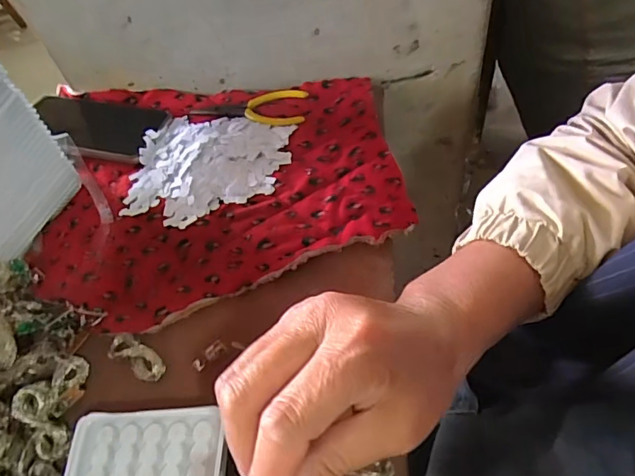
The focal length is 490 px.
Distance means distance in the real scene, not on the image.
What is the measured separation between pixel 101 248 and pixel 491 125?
124.5cm

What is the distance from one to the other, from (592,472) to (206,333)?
0.275 meters

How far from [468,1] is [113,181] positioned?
37.6cm

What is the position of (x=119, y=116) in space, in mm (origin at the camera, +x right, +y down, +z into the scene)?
(-218, -134, 536)

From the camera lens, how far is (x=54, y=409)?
1.105 feet

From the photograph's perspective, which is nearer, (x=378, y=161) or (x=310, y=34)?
(x=378, y=161)

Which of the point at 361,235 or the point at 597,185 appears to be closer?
the point at 597,185

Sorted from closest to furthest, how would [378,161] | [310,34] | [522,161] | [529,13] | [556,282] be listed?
1. [556,282]
2. [522,161]
3. [378,161]
4. [310,34]
5. [529,13]

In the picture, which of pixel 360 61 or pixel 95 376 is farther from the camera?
pixel 360 61

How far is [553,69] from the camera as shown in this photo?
793 millimetres

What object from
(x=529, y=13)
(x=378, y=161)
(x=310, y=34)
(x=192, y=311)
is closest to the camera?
(x=192, y=311)

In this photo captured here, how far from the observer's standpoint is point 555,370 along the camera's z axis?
34.1cm

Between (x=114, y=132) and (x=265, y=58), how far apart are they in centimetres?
19.3

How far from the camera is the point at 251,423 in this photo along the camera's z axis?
7.41 inches

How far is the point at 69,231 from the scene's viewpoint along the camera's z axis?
43.4 cm

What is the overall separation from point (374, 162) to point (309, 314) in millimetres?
254

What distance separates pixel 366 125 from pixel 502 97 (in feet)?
3.306

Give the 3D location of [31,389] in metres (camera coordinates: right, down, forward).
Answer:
(-0.194, 0.103, 0.330)

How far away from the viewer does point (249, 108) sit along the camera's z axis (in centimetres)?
50.5

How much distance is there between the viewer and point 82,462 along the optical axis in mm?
293

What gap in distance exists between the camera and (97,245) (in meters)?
0.419

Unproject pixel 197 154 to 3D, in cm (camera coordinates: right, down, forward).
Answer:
(-11.3, -7.9, 45.8)

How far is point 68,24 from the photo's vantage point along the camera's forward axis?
1.549ft
